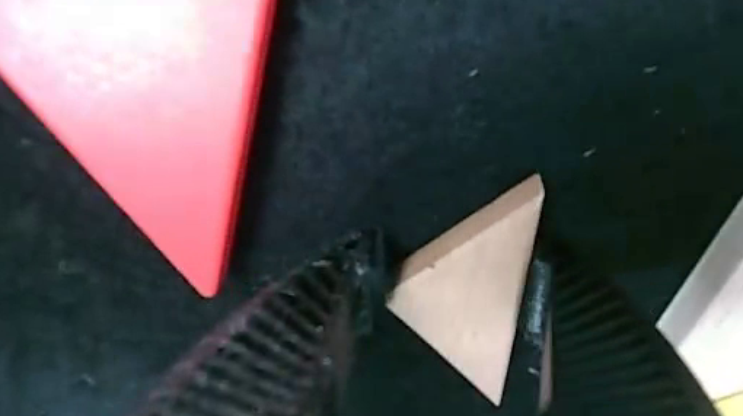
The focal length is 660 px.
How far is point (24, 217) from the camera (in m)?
0.119
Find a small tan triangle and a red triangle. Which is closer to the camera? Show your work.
Small tan triangle: at (469, 293), depth ≈ 11.9 cm
Red triangle: at (118, 8), depth ≈ 9.3 cm
Depths: 9.3 < 11.9
Closer: red triangle
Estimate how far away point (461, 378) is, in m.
0.138
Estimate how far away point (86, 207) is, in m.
0.117
